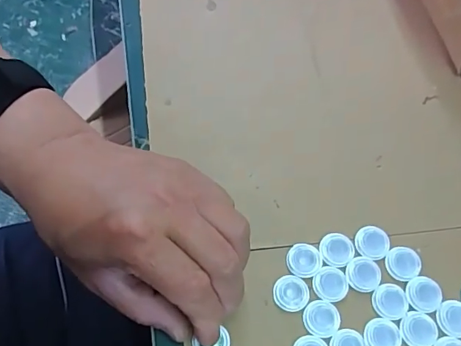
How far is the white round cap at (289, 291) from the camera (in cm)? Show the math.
Endpoints: (291, 274), (291, 312)
Physical span ≈ 2.4 cm
Apparent span = 312 − 274 = 38 px
Focal length ≈ 450 px
Depth = focal length × physical span / apparent span = 450 × 2.4 / 38 = 28.4 cm
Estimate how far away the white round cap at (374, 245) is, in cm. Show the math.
Endpoints: (354, 242), (390, 242)
Physical span ≈ 2.4 cm
Apparent span = 390 − 354 = 36 px
Depth = focal length × physical span / apparent span = 450 × 2.4 / 36 = 30.0 cm
